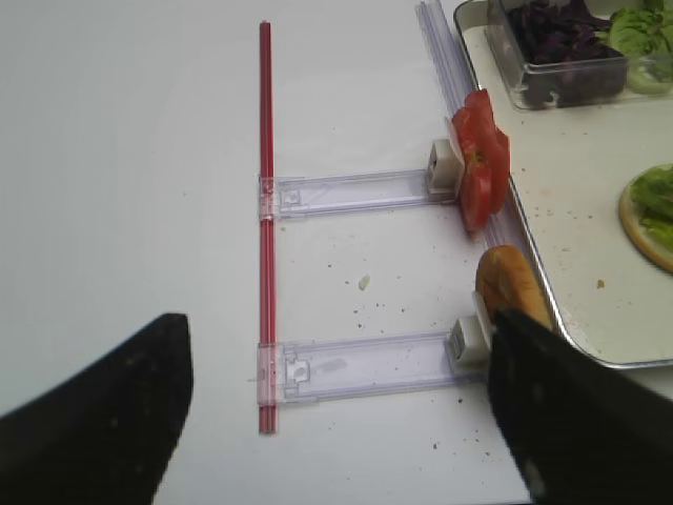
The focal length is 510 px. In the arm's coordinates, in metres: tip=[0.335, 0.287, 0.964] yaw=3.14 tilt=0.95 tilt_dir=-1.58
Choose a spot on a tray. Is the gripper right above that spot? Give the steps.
Tray: pixel (575, 155)
Where the gripper would land: (336, 476)
Error right in the picture: about 0.194 m
Error up in the picture: about 0.228 m
Picture right, in the arm's axes = (cos(yaw), sin(yaw)) = (cos(3.14), sin(3.14)) = (-1.000, 0.002)
Picture up, in the arm's axes = (-sin(yaw), cos(yaw)) = (-0.002, -1.000)
Move = error right * picture right + error up * picture up = 0.194 * (-1.000, 0.002) + 0.228 * (-0.002, -1.000) = (-0.194, -0.228) m
Target = tip + move = (0.335, 0.287) + (-0.194, -0.228) = (0.141, 0.059) m
Distance to move = sqrt((-0.194)^2 + (-0.228)^2) = 0.299 m
Lined up (within 0.02 m)? 0.299 >= 0.02, so no
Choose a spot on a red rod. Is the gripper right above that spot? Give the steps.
Red rod: pixel (267, 237)
Where the gripper would land: (336, 476)
Error right in the picture: about -0.048 m
Error up in the picture: about 0.159 m
Picture right, in the arm's axes = (cos(yaw), sin(yaw)) = (cos(3.14), sin(3.14)) = (-1.000, 0.002)
Picture up, in the arm's axes = (-sin(yaw), cos(yaw)) = (-0.002, -1.000)
Move = error right * picture right + error up * picture up = -0.048 * (-1.000, 0.002) + 0.159 * (-0.002, -1.000) = (0.048, -0.159) m
Target = tip + move = (0.335, 0.287) + (0.048, -0.159) = (0.383, 0.128) m
Distance to move = sqrt(0.048^2 + (-0.159)^2) = 0.166 m
Lined up (within 0.02 m)? 0.166 >= 0.02, so no
